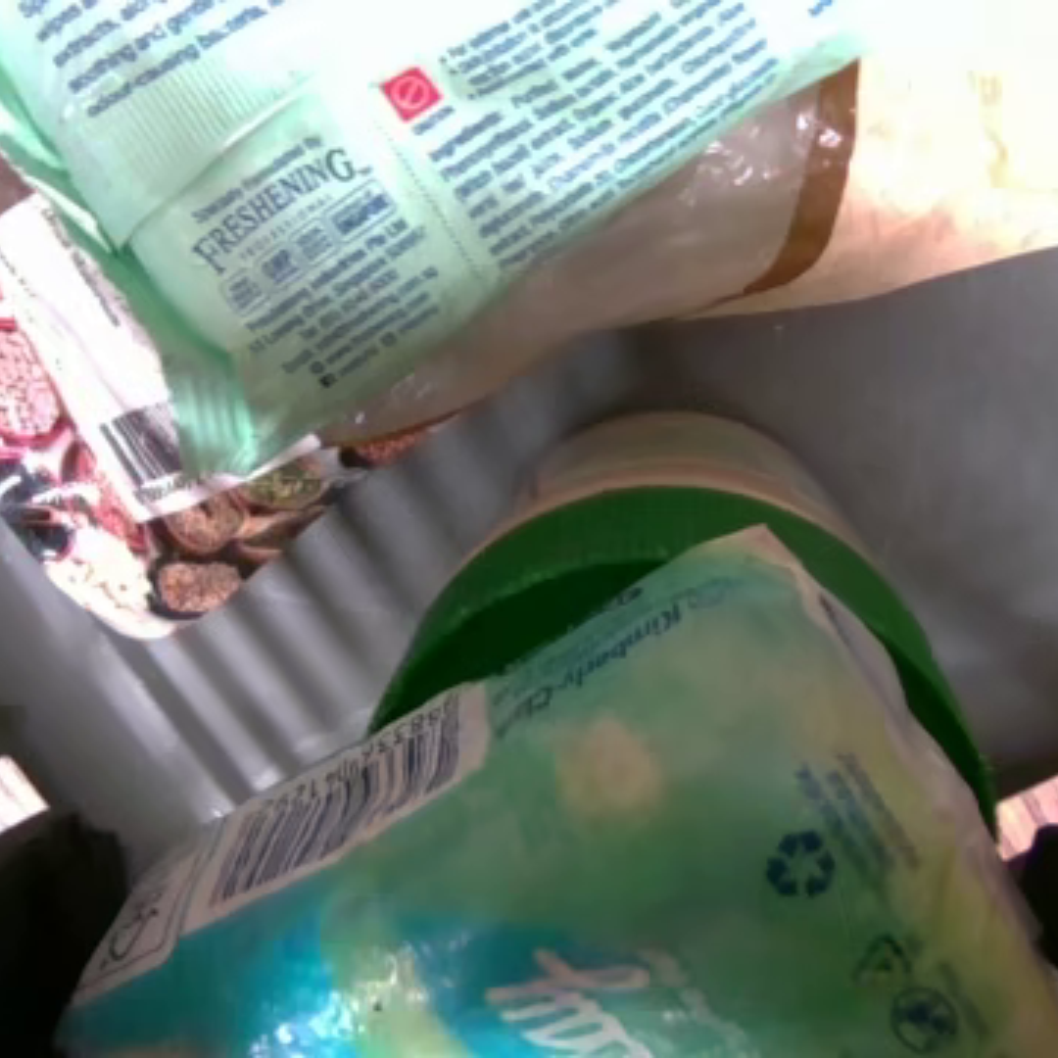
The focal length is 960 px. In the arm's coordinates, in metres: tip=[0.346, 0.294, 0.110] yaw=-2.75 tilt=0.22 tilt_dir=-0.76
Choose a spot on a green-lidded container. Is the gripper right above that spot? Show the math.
Green-lidded container: at (668, 480)
Where the gripper would land: (597, 591)
Error right in the image: about 0.012 m
Error up in the image: about 0.033 m
Image right, in the arm's axes = (cos(yaw), sin(yaw)) = (cos(-2.75), sin(-2.75)) = (-0.924, -0.382)
Image up, in the arm's axes = (-sin(yaw), cos(yaw)) = (0.382, -0.924)
Move = error right * image right + error up * image up = 0.012 * (-0.924, -0.382) + 0.033 * (0.382, -0.924) = (0.002, -0.035) m
Goal = tip + move = (0.346, 0.294) + (0.002, -0.035) = (0.348, 0.259) m
Distance to move = sqrt(0.002^2 + (-0.035)^2) = 0.035 m
Lined up (within 0.02 m)? 0.035 >= 0.02, so no
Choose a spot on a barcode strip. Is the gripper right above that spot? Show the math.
Barcode strip: at (383, 780)
Where the gripper would land: (597, 591)
Error right in the image: about -0.013 m
Error up in the image: about 0.016 m (measured in the arm's xy plane; from this camera angle, the point appears below the landing spot)
Image right, in the arm's axes = (cos(yaw), sin(yaw)) = (cos(-2.75), sin(-2.75)) = (-0.924, -0.382)
Image up, in the arm's axes = (-sin(yaw), cos(yaw)) = (0.382, -0.924)
Move = error right * image right + error up * image up = -0.013 * (-0.924, -0.382) + 0.016 * (0.382, -0.924) = (0.018, -0.010) m
Goal = tip + move = (0.346, 0.294) + (0.018, -0.010) = (0.364, 0.284) m
Distance to move = sqrt(0.018^2 + (-0.010)^2) = 0.021 m
Lined up (within 0.02 m)? 0.021 >= 0.02, so no
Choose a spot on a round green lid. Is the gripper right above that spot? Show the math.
Round green lid: at (586, 548)
Where the gripper would land: (597, 591)
Error right in the image: about 0.003 m
Error up in the image: about 0.030 m
Image right, in the arm's axes = (cos(yaw), sin(yaw)) = (cos(-2.75), sin(-2.75)) = (-0.924, -0.382)
Image up, in the arm's axes = (-sin(yaw), cos(yaw)) = (0.382, -0.924)
Move = error right * image right + error up * image up = 0.003 * (-0.924, -0.382) + 0.030 * (0.382, -0.924) = (0.009, -0.029) m
Goal = tip + move = (0.346, 0.294) + (0.009, -0.029) = (0.355, 0.265) m
Distance to move = sqrt(0.009^2 + (-0.029)^2) = 0.030 m
Lined up (within 0.02 m)? 0.030 >= 0.02, so no
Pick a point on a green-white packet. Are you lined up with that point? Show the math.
Green-white packet: at (336, 157)
Where the gripper would land: (597, 591)
Error right in the image: about -0.027 m
Error up in the image: about 0.071 m
Image right, in the arm's axes = (cos(yaw), sin(yaw)) = (cos(-2.75), sin(-2.75)) = (-0.924, -0.382)
Image up, in the arm's axes = (-sin(yaw), cos(yaw)) = (0.382, -0.924)
Move = error right * image right + error up * image up = -0.027 * (-0.924, -0.382) + 0.071 * (0.382, -0.924) = (0.052, -0.055) m
Goal = tip + move = (0.346, 0.294) + (0.052, -0.055) = (0.398, 0.239) m
Distance to move = sqrt(0.052^2 + (-0.055)^2) = 0.076 m
Lined up (within 0.02 m)? 0.076 >= 0.02, so no
